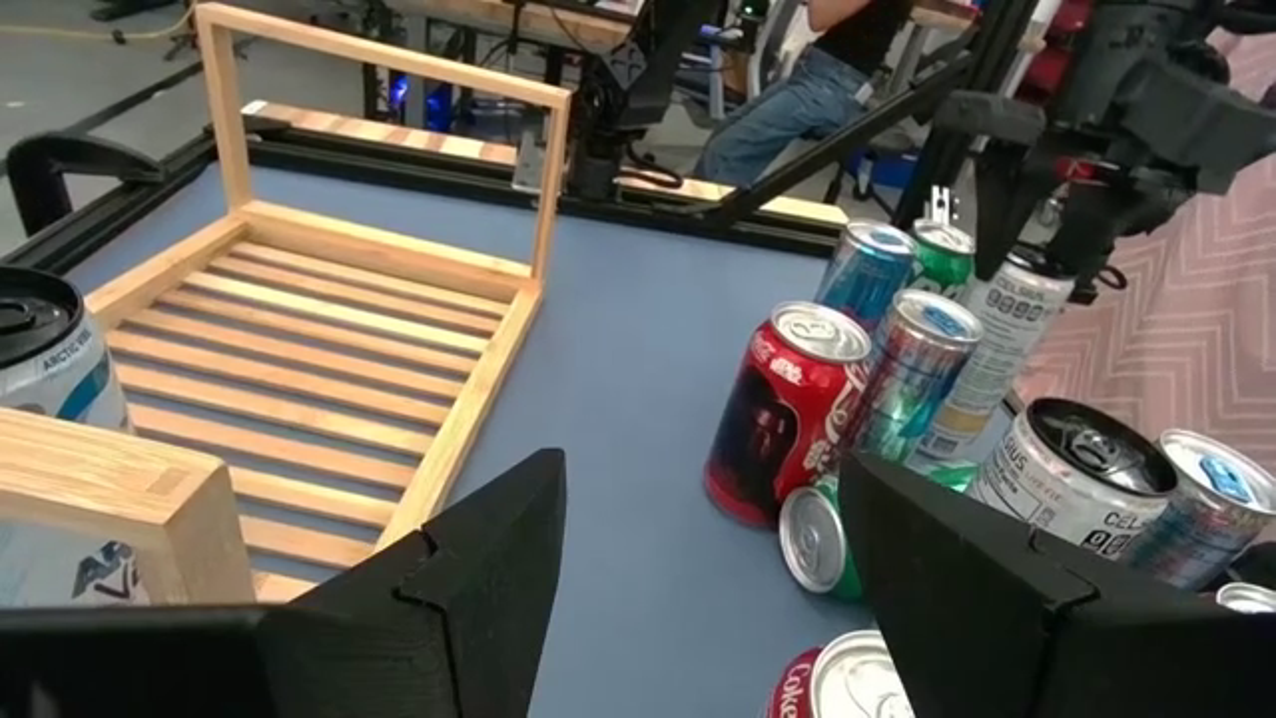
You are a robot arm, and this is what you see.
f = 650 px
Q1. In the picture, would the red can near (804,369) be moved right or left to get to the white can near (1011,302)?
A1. right

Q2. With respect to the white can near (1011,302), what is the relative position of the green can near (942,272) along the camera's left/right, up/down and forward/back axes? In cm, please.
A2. 0.8 cm left / 3.0 cm up / 7.8 cm forward

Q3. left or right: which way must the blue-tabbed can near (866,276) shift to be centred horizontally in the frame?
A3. left

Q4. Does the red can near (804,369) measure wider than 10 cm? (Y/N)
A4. N

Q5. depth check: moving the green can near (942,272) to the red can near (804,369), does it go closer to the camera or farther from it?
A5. closer

